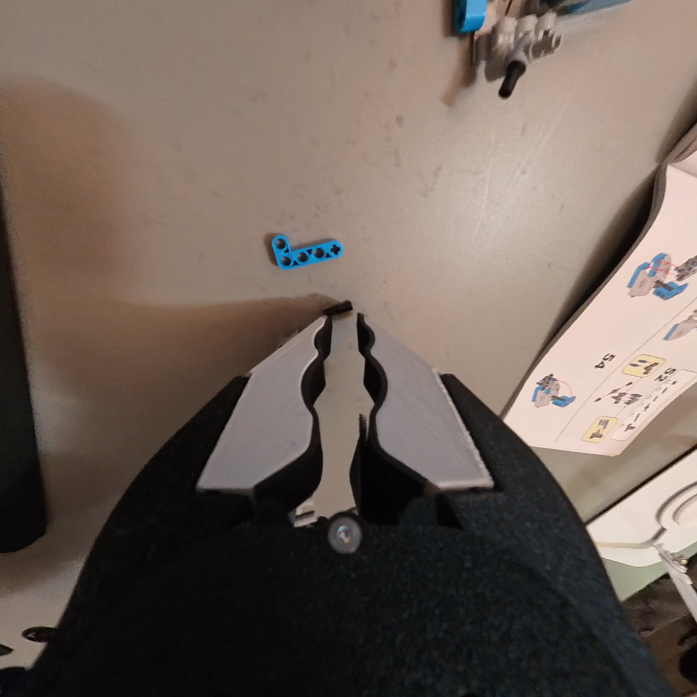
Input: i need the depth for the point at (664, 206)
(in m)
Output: 0.139 m
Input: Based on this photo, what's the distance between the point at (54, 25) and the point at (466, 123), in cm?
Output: 15.4 cm
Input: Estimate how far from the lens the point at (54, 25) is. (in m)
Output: 0.100 m
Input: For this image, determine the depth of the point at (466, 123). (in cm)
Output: 12.6 cm
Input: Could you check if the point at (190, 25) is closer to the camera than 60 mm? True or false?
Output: false
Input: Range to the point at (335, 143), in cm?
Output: 12.5 cm
